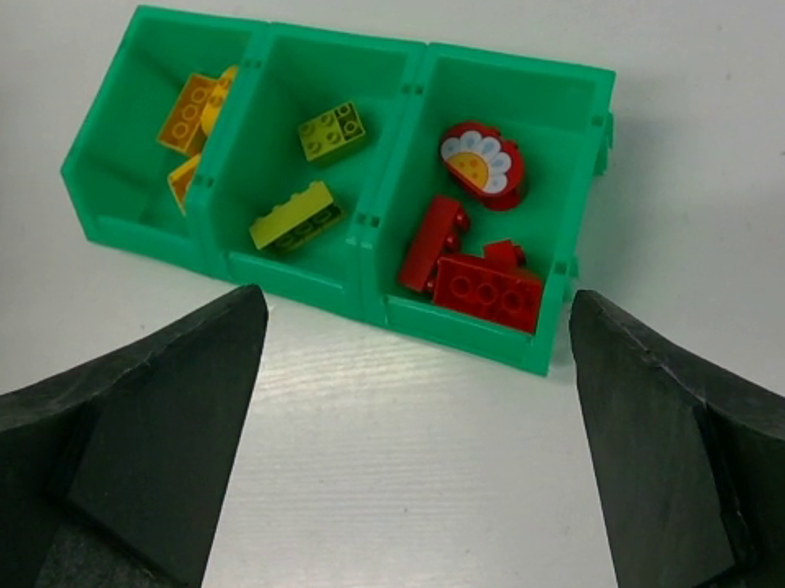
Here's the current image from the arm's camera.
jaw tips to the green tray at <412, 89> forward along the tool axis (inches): 9.4
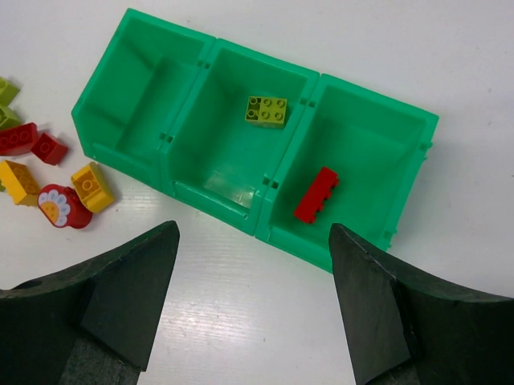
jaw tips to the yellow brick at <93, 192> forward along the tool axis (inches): 6.6
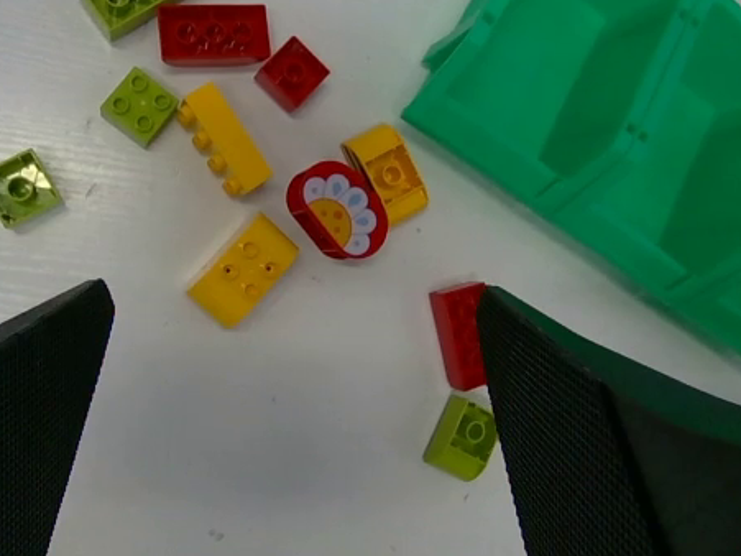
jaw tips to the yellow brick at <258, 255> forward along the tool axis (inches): 5.0
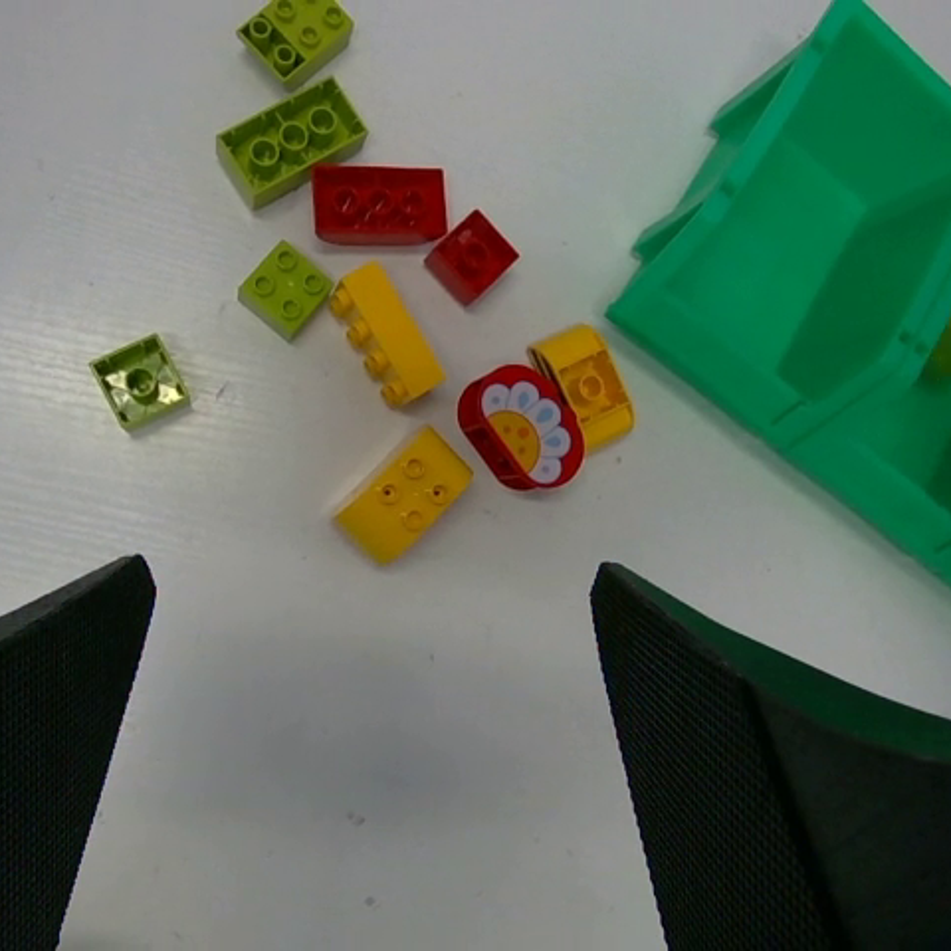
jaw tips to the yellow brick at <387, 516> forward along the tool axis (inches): 4.8
